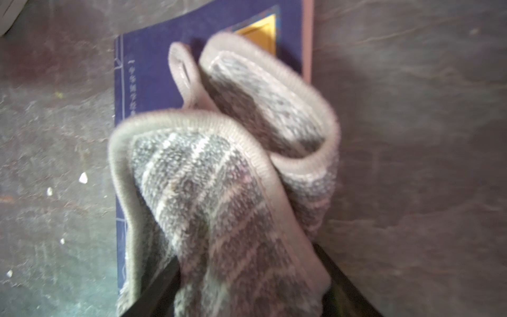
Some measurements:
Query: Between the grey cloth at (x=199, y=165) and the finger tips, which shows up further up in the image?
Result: In the image, the grey cloth at (x=199, y=165) appears further up.
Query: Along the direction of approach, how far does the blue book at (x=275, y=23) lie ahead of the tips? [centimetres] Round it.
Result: 3 cm more.
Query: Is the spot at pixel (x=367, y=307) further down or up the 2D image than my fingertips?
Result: In the 2D image, the spot at pixel (x=367, y=307) appears further down.
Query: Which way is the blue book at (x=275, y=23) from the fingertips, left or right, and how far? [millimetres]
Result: Just about 10 mm to the right.
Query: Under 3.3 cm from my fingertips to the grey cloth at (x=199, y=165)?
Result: nope
